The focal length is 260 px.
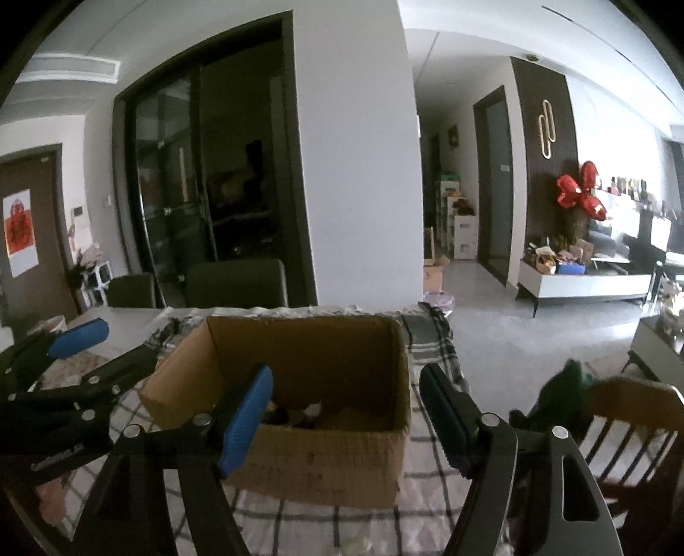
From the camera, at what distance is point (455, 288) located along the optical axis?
2447mm

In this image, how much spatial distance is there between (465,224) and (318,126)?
8.536ft

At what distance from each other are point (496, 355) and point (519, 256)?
1152 millimetres

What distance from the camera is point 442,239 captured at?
3.655m

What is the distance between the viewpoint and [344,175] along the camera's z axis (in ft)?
4.001

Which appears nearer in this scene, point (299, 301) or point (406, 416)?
point (406, 416)

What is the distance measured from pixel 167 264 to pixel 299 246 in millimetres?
1131

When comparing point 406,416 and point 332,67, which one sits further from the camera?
point 332,67

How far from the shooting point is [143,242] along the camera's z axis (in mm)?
1583

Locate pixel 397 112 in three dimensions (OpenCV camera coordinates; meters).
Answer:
(0.256, -0.902, 1.063)

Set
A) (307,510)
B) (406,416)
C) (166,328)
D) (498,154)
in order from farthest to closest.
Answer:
(498,154), (166,328), (307,510), (406,416)

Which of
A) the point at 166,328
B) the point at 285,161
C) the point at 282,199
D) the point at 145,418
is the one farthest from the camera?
the point at 282,199

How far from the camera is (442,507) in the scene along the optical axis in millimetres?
189

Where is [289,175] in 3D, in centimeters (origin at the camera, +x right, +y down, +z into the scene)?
(-31.4, -66.4, 134.1)

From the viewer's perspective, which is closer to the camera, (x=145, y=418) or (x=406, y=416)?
(x=406, y=416)

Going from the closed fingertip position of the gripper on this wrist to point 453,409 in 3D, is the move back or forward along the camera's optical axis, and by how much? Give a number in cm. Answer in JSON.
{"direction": "back", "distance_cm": 5.1}

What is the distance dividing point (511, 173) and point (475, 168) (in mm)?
953

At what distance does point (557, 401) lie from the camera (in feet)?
0.809

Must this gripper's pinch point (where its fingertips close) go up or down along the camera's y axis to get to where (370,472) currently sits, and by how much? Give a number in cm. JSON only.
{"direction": "down", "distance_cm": 9.2}

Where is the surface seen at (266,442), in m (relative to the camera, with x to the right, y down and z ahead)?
(-0.054, 0.102, 0.155)

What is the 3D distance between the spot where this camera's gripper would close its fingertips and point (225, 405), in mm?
66

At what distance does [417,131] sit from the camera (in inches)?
43.06

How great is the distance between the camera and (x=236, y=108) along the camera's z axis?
125.0 cm

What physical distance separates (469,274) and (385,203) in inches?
77.23

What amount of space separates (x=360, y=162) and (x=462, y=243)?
2492 millimetres

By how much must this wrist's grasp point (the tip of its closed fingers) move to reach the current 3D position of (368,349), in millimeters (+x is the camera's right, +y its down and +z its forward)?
(23, 23, 153)

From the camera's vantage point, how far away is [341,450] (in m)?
0.148
